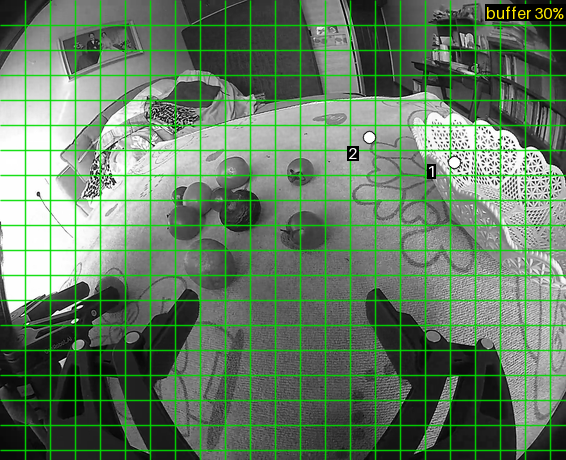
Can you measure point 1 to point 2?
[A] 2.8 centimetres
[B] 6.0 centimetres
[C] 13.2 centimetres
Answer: C
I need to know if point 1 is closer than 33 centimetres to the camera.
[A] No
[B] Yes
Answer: B
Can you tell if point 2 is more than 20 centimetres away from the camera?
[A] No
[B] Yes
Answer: B
